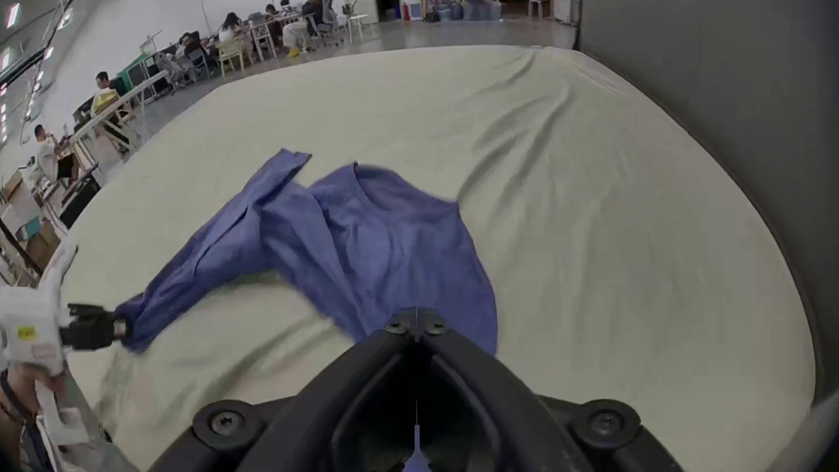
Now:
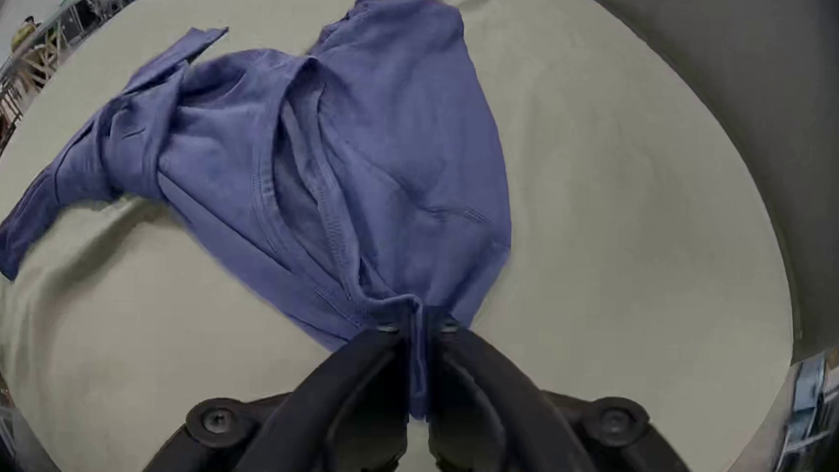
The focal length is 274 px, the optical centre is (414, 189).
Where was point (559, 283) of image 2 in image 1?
[594, 381]
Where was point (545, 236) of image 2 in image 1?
[588, 354]
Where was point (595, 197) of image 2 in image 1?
[624, 323]
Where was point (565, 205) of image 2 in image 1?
[603, 332]
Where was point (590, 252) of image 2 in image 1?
[616, 361]
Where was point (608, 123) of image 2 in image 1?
[643, 256]
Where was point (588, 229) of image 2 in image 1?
[617, 346]
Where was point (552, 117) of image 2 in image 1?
[601, 263]
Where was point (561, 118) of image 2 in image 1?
[608, 262]
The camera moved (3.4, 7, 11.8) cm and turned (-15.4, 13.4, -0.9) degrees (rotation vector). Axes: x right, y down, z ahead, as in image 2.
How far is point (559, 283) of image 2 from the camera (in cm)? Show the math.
Match in image 1: (594, 381)
Lens distortion: too large to triangulate
Depth ≈ 13.1 cm
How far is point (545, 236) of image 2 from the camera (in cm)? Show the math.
Match in image 1: (588, 354)
Lens distortion: too large to triangulate
Depth ≈ 14.6 cm
